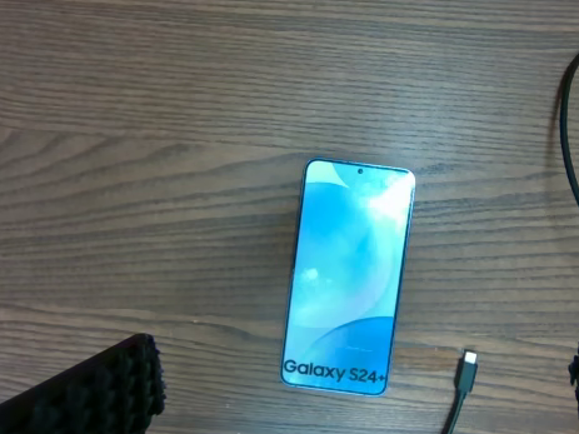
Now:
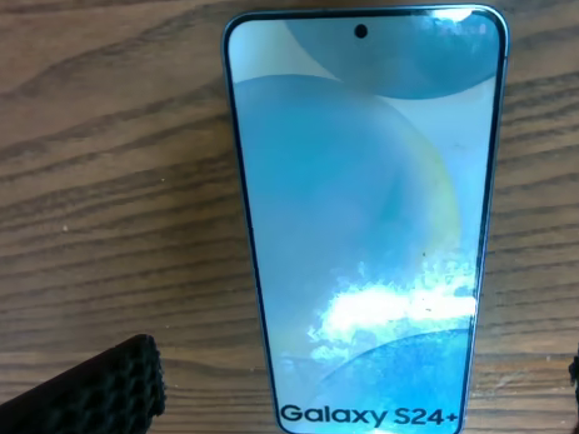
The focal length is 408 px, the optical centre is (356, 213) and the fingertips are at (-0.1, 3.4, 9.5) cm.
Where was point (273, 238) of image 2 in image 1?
[306, 258]
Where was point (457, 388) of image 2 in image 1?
[385, 357]
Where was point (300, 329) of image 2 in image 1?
[307, 308]
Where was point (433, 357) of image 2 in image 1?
[374, 333]
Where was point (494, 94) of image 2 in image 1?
[409, 204]
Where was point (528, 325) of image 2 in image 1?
[425, 326]
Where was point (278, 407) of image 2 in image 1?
[283, 361]
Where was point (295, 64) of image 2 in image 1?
[333, 179]
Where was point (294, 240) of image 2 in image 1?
[316, 257]
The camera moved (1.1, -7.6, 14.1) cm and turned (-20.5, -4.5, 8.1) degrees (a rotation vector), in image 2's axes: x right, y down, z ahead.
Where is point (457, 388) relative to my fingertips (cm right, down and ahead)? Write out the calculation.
Match in image 1: (385, 357)
Lens distortion: small
Without the rotation = (385, 357) rotated by (20.5, 4.5, -8.1) degrees = (424, 199)
Disparity in y = 199 - 388 = -189 px
Pixels from centre = 199 - 213 = -14 px
Depth = (focal length * move down - pixels from centre * move ahead) / disparity = (408 * (-7.6) - (-14) * 14.1) / (-189) = (-3100.8 - (-197.4)) / (-189) = -2903.4 / (-189) = 15.4 cm
Right of the camera = (x - centre x) * depth / focal length = (457 - 356) * 15.4 / 408 = 3.8 cm
Down from the camera = (y - centre y) * depth / focal length = (388 - 213) * 15.4 / 408 = 6.6 cm
From the fingertips = (right, down, depth) - fingertips = (3.8, 6.6, 15.4) - (-0.1, 3.4, 9.5) = (3.9, 3.2, 5.9) cm
If I closed now, would that point be between the fingertips? no
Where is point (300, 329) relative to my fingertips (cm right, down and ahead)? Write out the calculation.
Match in image 1: (307, 308)
Lens distortion: small
Without the rotation = (307, 308) rotated by (20.5, 4.5, -8.1) degrees = (343, 164)
Disparity in y = 164 - 329 = -165 px
Pixels from centre = 164 - 213 = -49 px
Depth = (focal length * move down - pixels from centre * move ahead) / disparity = (408 * (-7.6) - (-49) * 14.1) / (-165) = (-3100.8 - (-690.9)) / (-165) = -2409.9 / (-165) = 14.6 cm
Right of the camera = (x - centre x) * depth / focal length = (300 - 356) * 14.6 / 408 = -2.0 cm
Down from the camera = (y - centre y) * depth / focal length = (329 - 213) * 14.6 / 408 = 4.2 cm
From the fingertips = (right, down, depth) - fingertips = (-2.0, 4.2, 14.6) - (-0.1, 3.4, 9.5) = (-1.9, 0.8, 5.1) cm
If I closed now, would that point be between the fingertips? no
